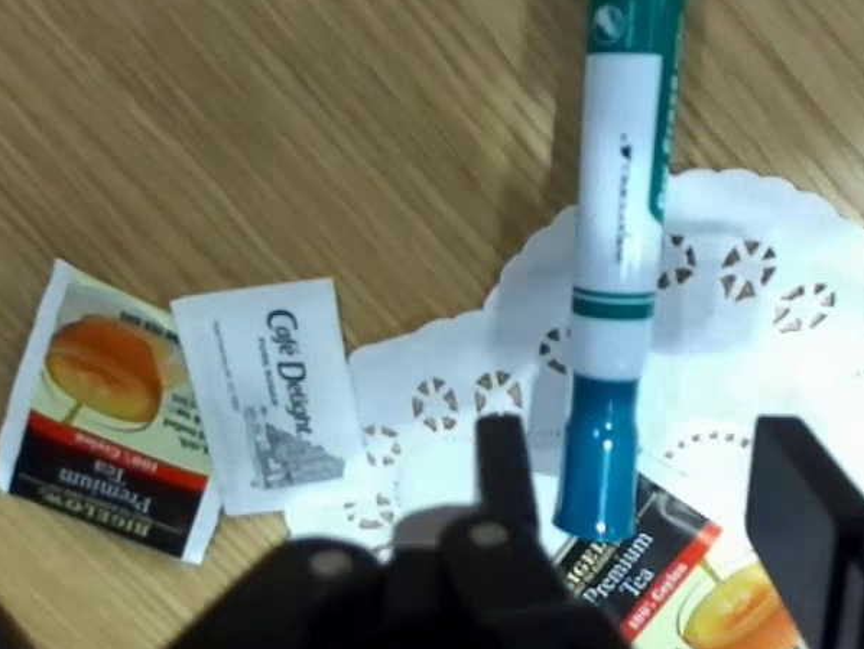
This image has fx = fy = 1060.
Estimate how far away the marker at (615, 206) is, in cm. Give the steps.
Real span ≈ 1.8 cm
Edge pixels: (576, 202), (664, 211)
Span in pixels = √((664 − 576)² + (211 − 202)²) = 88 px
Distance = focal length × real span ÷ span in pixels = 1060 × 1.8 ÷ 88 = 21.7 cm
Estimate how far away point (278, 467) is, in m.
0.261
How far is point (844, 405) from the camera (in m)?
0.240
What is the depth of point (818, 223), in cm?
22.7
